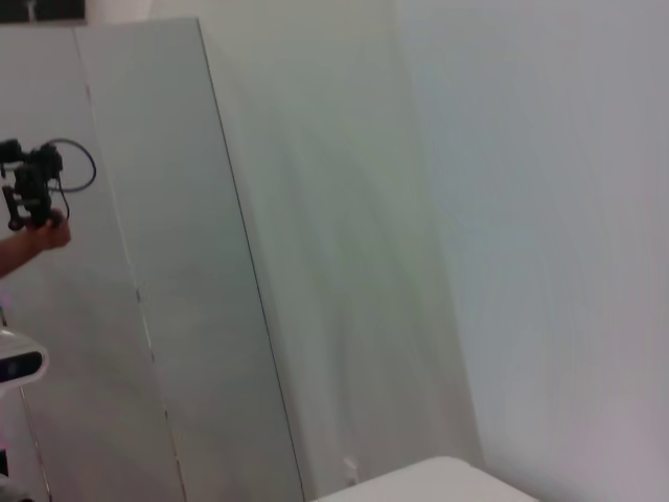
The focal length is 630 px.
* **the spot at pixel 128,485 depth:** 1.5 m
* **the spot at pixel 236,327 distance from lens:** 1.5 m
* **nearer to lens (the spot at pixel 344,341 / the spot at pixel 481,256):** The spot at pixel 481,256
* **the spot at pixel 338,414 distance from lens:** 1.2 m
